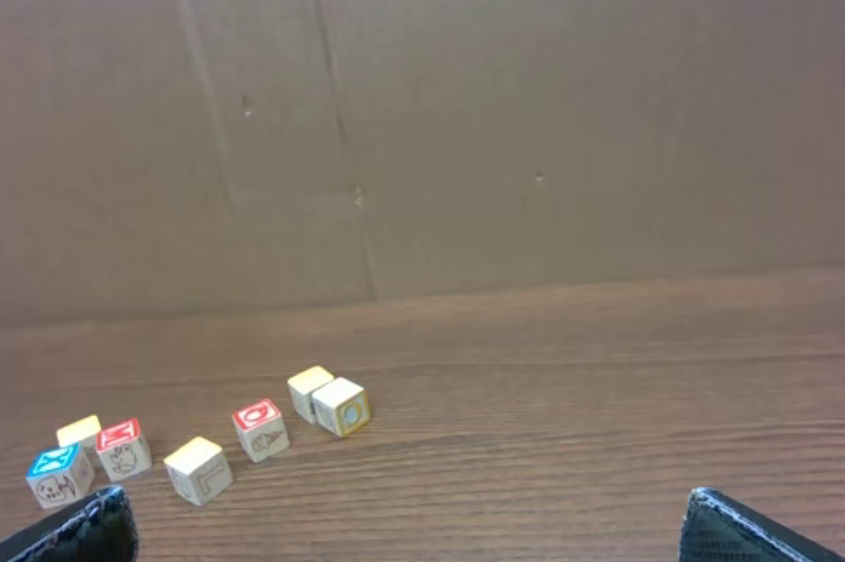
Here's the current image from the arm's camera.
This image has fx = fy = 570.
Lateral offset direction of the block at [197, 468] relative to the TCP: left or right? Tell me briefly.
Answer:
From what I can see, left.
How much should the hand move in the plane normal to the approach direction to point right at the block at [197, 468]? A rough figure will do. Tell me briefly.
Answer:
Go 139 mm to the left and 181 mm down.
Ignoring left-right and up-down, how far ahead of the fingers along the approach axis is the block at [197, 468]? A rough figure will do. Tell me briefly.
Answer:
Approximately 225 mm.
